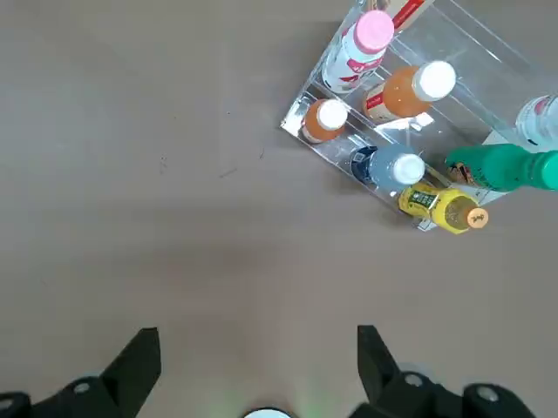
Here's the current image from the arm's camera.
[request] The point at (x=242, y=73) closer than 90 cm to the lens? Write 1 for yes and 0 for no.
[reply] 1
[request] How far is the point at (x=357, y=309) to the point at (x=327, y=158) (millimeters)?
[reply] 320 mm.
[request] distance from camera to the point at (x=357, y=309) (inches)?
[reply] 27.7 in.
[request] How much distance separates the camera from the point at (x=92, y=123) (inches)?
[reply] 25.3 in.
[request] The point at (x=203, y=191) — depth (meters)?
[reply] 0.664 m.
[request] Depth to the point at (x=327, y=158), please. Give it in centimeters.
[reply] 65.2 cm.
